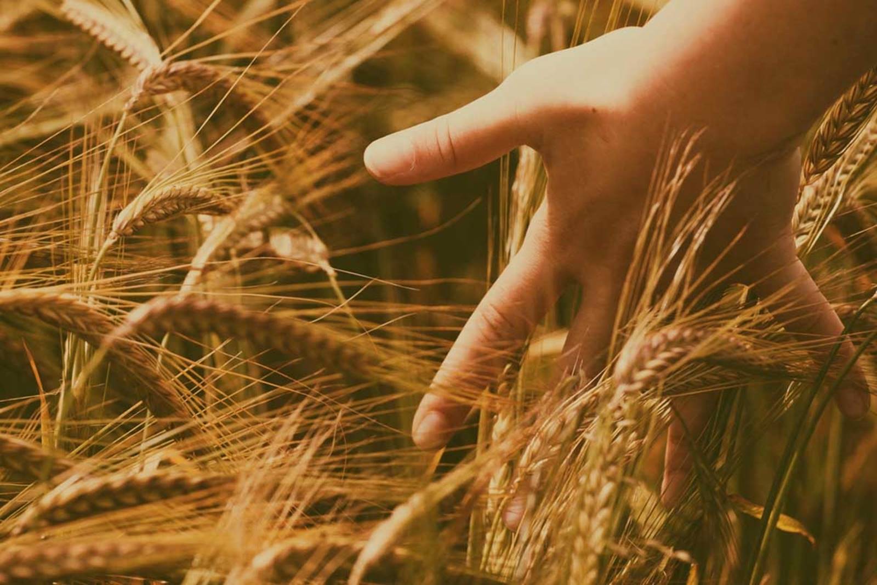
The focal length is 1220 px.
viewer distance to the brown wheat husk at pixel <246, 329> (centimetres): 37.1
